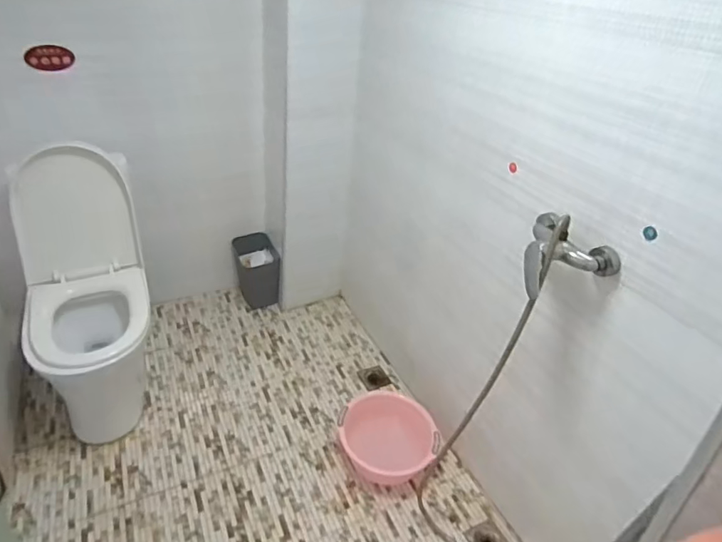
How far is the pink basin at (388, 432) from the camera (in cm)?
147.4
